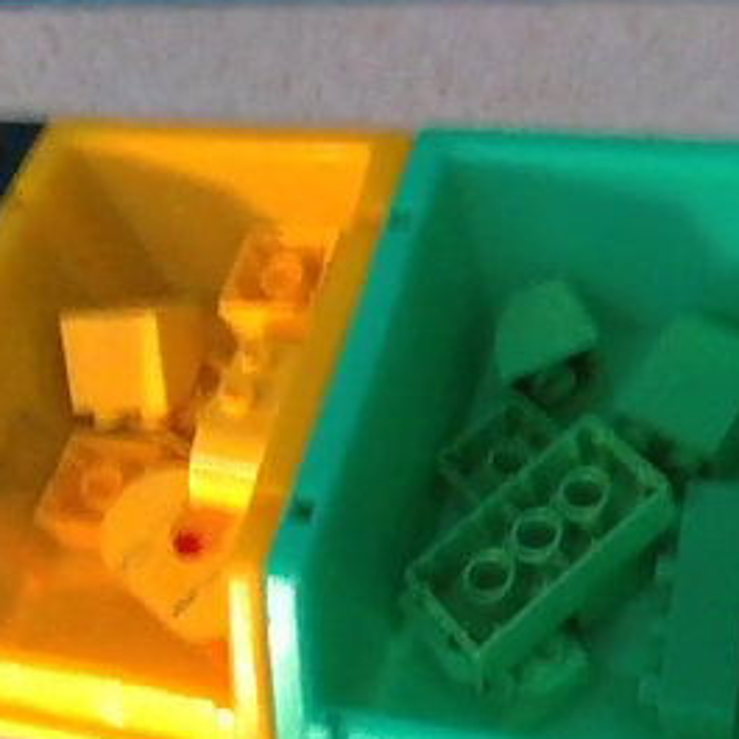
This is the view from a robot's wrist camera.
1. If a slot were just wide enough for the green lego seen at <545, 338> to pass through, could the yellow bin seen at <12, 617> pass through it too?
No.
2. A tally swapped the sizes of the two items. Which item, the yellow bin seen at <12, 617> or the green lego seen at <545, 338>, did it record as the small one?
The yellow bin.
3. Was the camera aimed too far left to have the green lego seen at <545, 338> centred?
Yes.
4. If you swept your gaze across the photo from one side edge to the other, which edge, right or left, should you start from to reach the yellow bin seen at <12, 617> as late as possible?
Right.
